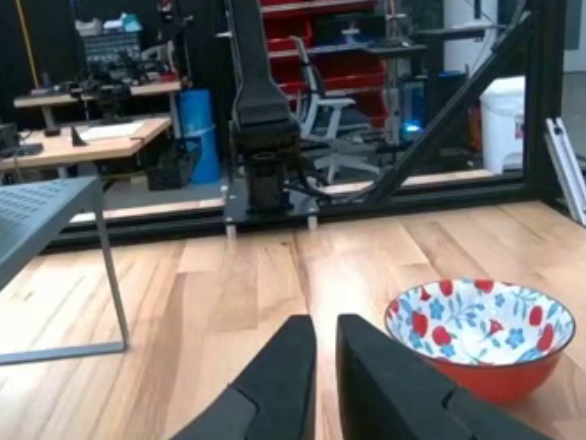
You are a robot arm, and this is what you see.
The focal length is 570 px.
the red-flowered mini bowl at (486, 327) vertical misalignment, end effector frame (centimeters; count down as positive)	14.7
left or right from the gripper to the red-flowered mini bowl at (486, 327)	right
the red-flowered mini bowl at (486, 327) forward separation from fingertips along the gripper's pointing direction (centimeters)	28.3
